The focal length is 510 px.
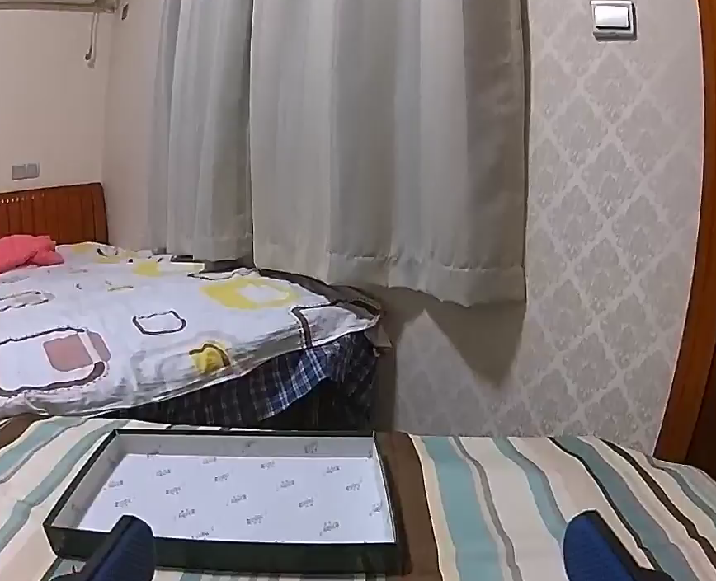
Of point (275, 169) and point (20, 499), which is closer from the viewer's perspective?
point (20, 499)

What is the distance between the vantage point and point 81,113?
2523 mm

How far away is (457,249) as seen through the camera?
97.6cm

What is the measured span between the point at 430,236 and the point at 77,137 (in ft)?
8.045

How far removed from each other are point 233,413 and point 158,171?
4.015ft

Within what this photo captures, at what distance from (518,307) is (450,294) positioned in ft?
0.472

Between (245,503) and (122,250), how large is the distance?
7.071 ft

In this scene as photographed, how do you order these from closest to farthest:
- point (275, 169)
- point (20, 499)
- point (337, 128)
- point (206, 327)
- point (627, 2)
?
point (20, 499) < point (627, 2) < point (206, 327) < point (337, 128) < point (275, 169)

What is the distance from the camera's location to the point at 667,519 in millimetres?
443

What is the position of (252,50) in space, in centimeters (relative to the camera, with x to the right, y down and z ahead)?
(-30.1, -71.7, 134.5)

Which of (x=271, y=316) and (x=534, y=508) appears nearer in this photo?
(x=534, y=508)

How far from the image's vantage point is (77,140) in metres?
2.547

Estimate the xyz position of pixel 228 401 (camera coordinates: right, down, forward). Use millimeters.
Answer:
(-272, 227, 1010)

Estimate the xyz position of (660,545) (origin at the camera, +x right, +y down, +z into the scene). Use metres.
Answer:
(0.314, 0.245, 0.400)

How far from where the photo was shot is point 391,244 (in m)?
1.166

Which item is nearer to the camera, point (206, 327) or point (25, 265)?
point (206, 327)

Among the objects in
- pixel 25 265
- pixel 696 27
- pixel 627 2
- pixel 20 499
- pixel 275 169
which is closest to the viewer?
pixel 20 499

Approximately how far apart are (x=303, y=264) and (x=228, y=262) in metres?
0.420

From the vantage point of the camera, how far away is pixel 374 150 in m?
1.129

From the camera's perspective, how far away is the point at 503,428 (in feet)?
3.434

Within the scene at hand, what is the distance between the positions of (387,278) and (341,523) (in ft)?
2.539

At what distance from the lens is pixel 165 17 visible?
5.582 feet

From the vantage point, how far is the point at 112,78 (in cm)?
252.4
